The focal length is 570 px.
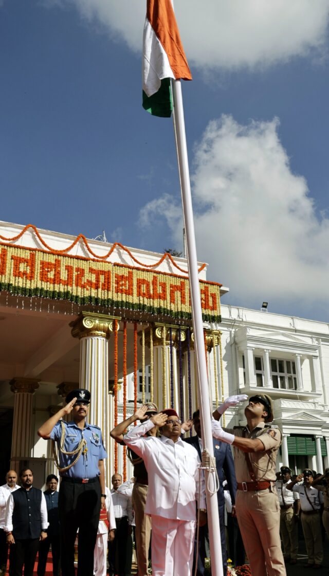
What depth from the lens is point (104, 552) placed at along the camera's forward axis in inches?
267

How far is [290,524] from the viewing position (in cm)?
1074

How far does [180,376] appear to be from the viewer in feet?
41.1

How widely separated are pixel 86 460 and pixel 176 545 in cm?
114

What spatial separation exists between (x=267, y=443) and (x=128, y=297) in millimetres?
7430

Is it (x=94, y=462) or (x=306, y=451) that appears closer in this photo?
(x=94, y=462)

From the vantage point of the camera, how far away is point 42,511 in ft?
25.4

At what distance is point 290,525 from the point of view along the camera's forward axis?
10.7 m

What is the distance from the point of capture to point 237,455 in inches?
208

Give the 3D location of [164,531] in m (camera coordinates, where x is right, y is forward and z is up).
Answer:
(0.00, 4.96, -2.12)

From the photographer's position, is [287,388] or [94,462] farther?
[287,388]

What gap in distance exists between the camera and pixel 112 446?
13.5 meters

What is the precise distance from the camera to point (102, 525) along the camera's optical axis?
672 centimetres

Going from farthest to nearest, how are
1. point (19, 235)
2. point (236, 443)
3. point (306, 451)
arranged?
point (306, 451)
point (19, 235)
point (236, 443)

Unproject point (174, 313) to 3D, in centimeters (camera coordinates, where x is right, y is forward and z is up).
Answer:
(21, 1249, -56)

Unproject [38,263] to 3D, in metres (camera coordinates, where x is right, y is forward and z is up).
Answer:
(-2.50, 11.30, 0.50)

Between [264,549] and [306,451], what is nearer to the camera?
[264,549]

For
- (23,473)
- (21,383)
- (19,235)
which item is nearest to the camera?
(23,473)

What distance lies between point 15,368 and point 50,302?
19.5ft

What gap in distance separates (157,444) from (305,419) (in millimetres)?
22752

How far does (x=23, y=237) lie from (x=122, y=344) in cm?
471

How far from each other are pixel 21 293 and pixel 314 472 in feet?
25.1

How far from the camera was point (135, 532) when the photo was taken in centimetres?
628
